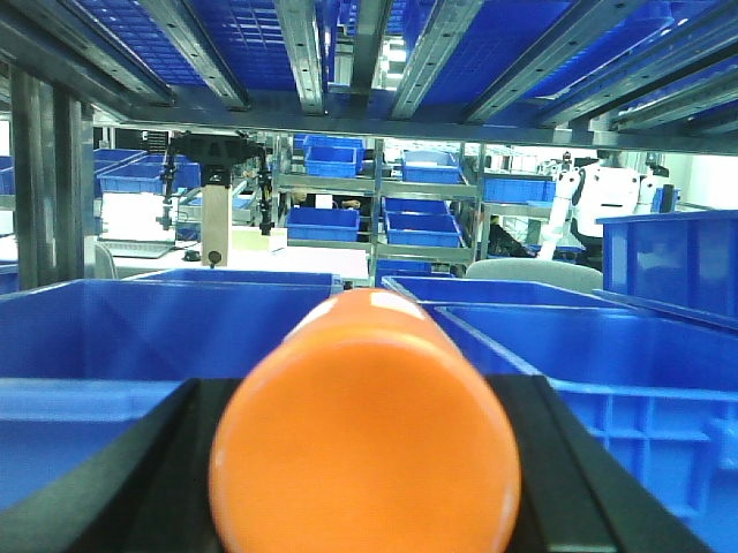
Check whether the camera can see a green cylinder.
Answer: no
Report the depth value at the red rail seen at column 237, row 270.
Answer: not in the image
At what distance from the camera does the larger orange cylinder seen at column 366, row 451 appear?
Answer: 3.2 inches
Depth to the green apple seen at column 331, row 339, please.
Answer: not in view
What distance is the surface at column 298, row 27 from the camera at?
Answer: 24.6 inches
